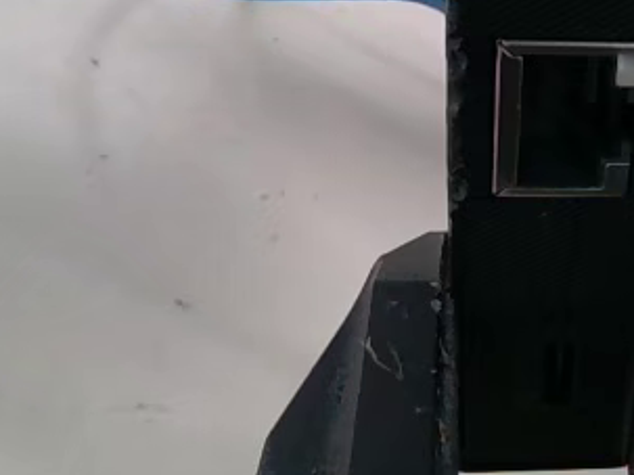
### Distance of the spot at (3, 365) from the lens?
19.3 centimeters

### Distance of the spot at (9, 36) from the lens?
27.2 centimeters

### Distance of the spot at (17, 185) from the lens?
23.0 centimeters

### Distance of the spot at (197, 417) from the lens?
19.8 centimeters

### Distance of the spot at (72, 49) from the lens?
27.8 centimeters

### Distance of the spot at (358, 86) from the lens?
31.6 centimeters

